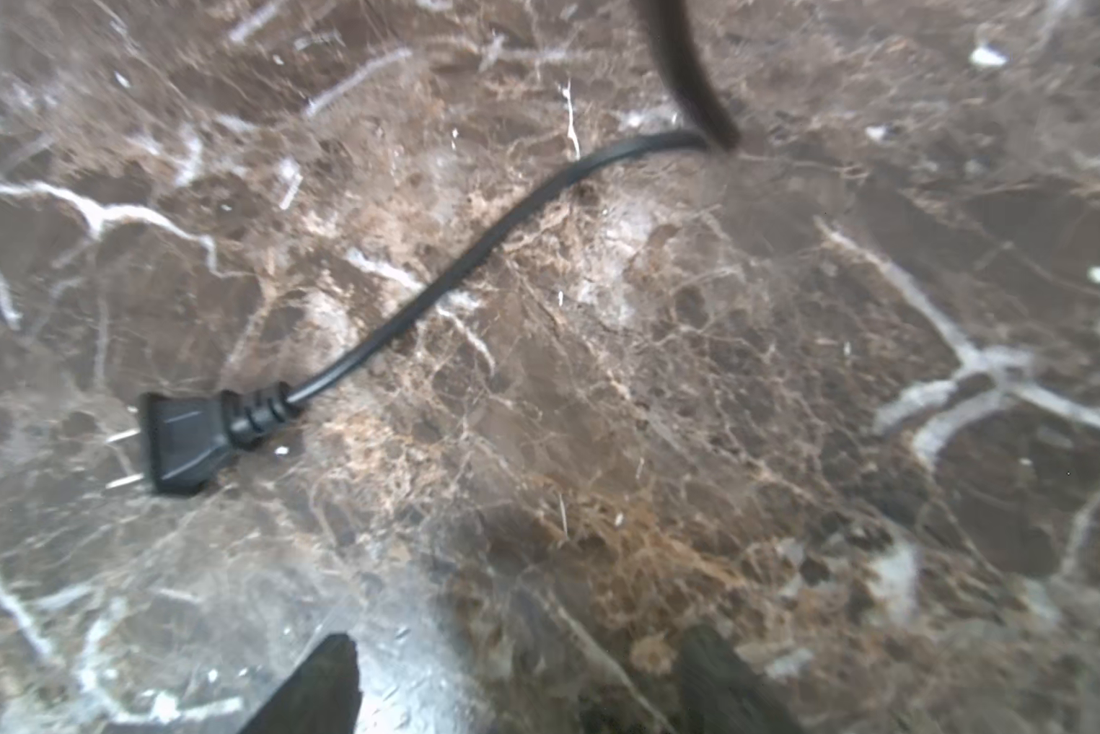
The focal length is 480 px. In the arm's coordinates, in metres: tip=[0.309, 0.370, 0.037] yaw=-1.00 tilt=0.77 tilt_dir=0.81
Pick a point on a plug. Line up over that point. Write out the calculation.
Plug: pixel (187, 444)
Where the gripper would land: (541, 632)
Error right in the picture ≈ -0.101 m
Error up in the picture ≈ 0.043 m
Picture right, in the arm's axes = (cos(yaw), sin(yaw)) = (cos(-1.00), sin(-1.00)) = (0.540, -0.841)
Picture up, in the arm's axes = (-sin(yaw), cos(yaw)) = (0.841, 0.540)
Move = error right × picture right + error up × picture up = -0.101 × (0.540, -0.841) + 0.043 × (0.841, 0.540) = (-0.018, 0.108) m
Target = tip + move = (0.309, 0.370) + (-0.018, 0.108) = (0.291, 0.478) m
Length of the move = √((-0.018)² + 0.108²) = 0.109 m
Already lined up (within 0.02 m)? 0.109 ≥ 0.02, so no
